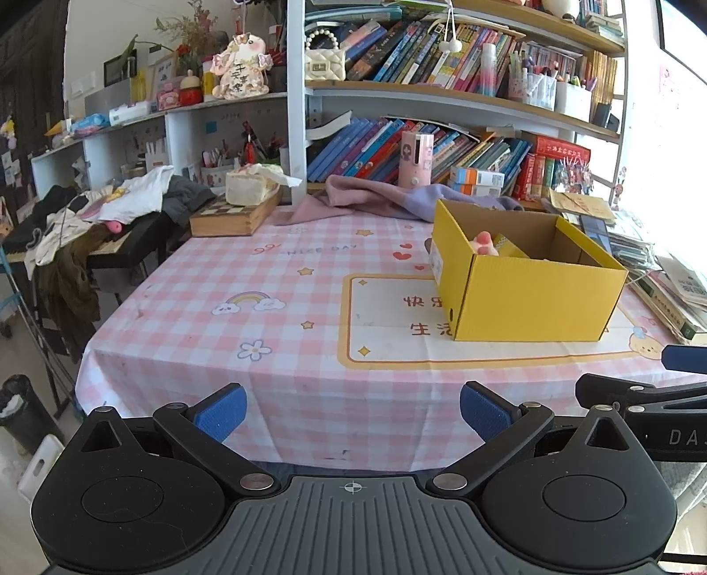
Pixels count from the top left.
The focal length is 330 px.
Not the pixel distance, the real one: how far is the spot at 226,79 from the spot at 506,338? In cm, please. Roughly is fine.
about 82 centimeters

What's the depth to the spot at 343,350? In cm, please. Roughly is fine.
about 38 centimeters

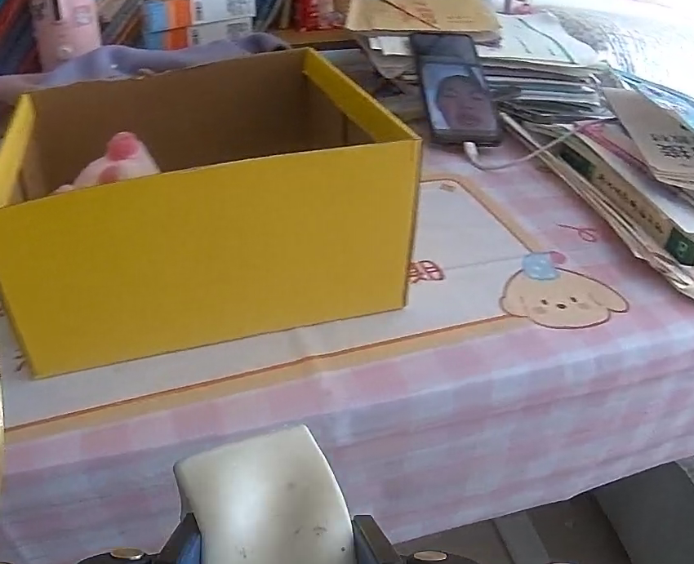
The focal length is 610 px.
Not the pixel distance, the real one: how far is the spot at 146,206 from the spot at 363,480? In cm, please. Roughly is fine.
about 21 centimeters

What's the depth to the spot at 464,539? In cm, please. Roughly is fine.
about 103 centimeters

